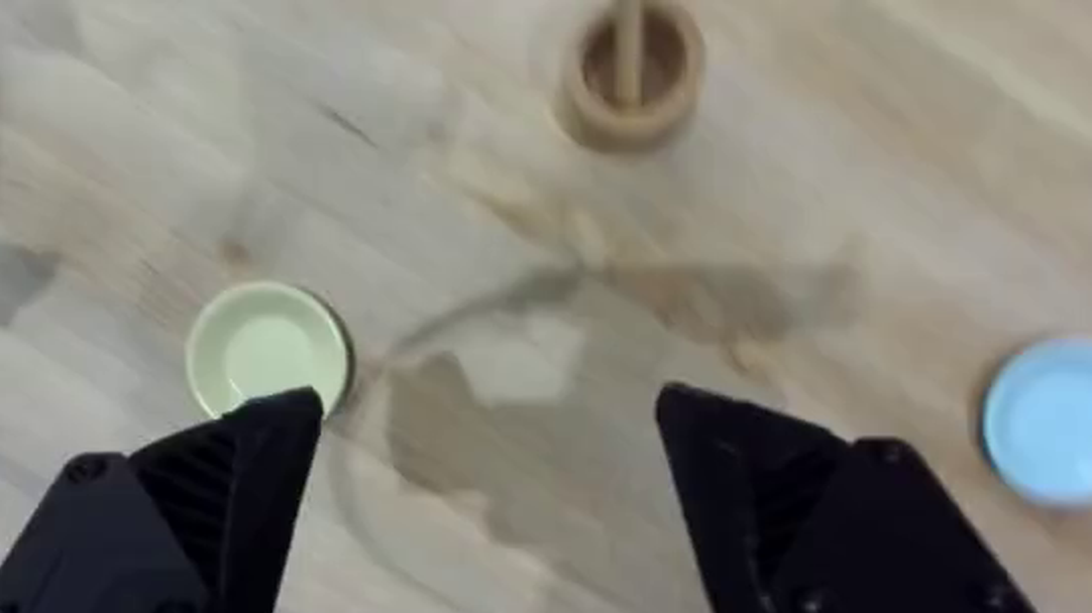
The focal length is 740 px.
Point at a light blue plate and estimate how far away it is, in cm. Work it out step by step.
Location: (1054, 418)
Endpoints: (1048, 339), (1048, 505)
Apparent span = 505 - 339 = 166 px
True span ~ 8.0 cm
Distance = focal length * true span / apparent span = 740 * 8.0 / 166 = 35.7 cm
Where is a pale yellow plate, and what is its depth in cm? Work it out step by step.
Location: (267, 349)
Endpoints: (186, 347), (352, 350)
Apparent span = sqrt((352 - 186)**2 + (350 - 347)**2) = 166 px
True span ~ 8.2 cm
Distance = focal length * true span / apparent span = 740 * 8.2 / 166 = 36.6 cm
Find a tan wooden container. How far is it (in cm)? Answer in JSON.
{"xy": [632, 81], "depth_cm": 30.9}
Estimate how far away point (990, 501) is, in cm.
36.6
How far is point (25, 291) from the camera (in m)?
0.376
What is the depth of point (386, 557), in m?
0.379
